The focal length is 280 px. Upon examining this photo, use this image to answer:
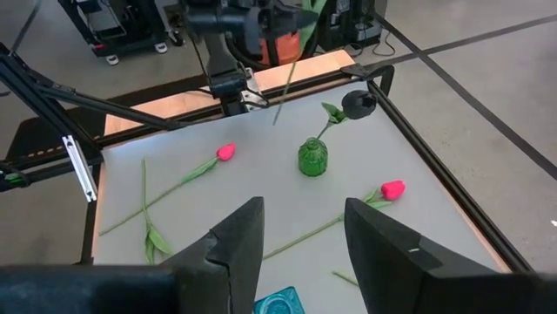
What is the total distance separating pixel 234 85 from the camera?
0.647 meters

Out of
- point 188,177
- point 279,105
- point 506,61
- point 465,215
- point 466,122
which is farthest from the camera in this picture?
point 506,61

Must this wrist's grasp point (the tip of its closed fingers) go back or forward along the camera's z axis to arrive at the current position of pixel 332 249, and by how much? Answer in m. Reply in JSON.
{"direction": "forward", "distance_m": 0.406}

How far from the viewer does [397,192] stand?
1.789ft

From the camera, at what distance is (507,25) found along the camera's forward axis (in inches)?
92.80

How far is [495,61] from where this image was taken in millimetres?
2094

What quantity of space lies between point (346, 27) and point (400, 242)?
249.2cm

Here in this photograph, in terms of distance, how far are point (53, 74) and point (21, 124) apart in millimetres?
584

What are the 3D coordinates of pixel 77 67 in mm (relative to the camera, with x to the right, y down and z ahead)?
(-1810, -817, 2493)

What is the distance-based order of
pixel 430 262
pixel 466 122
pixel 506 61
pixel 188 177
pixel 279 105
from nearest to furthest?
pixel 430 262
pixel 188 177
pixel 279 105
pixel 466 122
pixel 506 61

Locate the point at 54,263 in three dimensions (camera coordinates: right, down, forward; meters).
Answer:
(-1.134, 0.527, 1.398)

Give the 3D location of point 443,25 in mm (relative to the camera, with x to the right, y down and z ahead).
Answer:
(1446, -1173, 2454)

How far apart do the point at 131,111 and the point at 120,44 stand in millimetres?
2292

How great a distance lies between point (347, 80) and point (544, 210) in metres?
1.347

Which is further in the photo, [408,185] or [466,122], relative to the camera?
[466,122]

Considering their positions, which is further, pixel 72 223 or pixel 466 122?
pixel 466 122

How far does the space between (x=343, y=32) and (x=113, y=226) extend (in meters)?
2.238

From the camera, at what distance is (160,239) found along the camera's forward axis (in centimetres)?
54.0

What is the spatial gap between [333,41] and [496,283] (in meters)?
2.525

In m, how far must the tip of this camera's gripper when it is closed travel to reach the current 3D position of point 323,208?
0.471

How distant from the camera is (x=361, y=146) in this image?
65.0 cm

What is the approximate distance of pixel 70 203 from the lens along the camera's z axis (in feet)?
5.287

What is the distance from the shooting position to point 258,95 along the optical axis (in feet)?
2.456

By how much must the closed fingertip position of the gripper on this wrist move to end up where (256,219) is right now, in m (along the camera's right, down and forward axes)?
(-0.017, -0.001, -0.026)

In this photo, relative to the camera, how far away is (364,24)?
224.3cm

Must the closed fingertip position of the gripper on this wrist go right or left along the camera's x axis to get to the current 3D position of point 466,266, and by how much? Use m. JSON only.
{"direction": "right", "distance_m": 0.029}

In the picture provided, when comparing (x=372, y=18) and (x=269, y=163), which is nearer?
(x=269, y=163)
